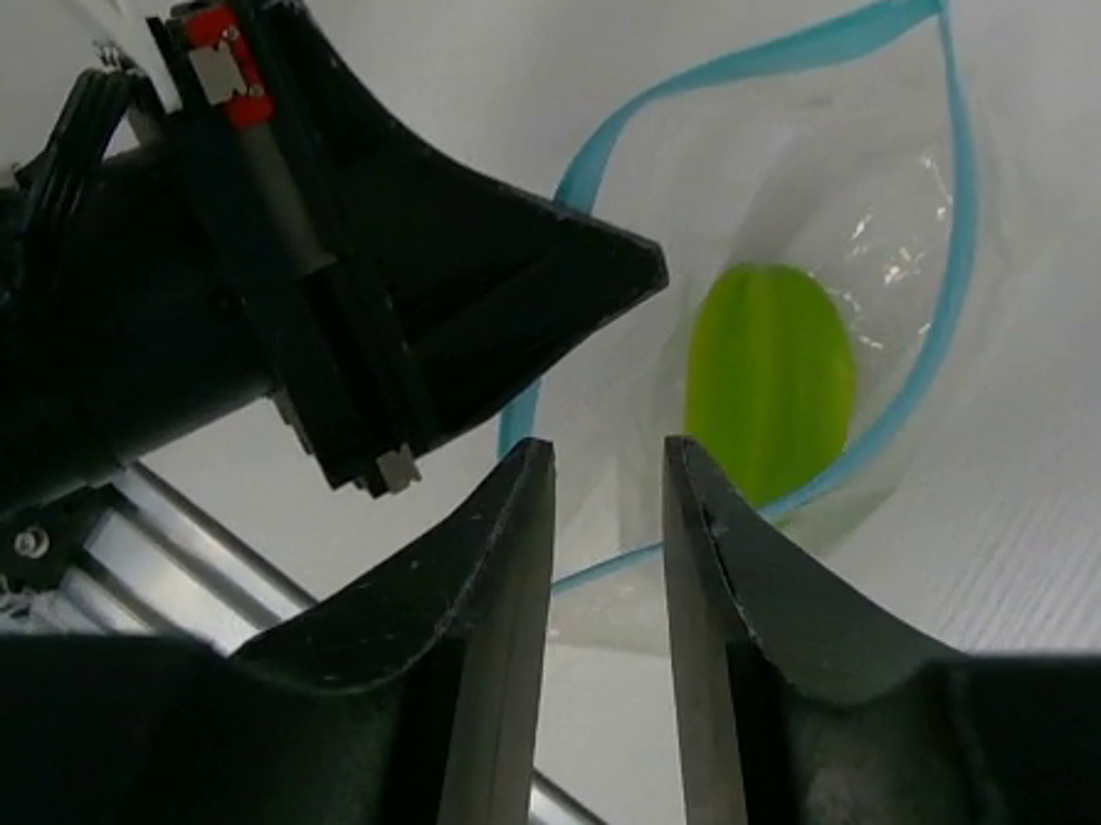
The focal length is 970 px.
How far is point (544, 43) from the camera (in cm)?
40.6
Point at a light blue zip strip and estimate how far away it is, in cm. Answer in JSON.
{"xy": [872, 28], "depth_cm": 38.3}
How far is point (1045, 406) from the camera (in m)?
0.356
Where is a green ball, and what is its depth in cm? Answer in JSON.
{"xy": [768, 398], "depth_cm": 32.9}
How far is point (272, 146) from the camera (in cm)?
17.0
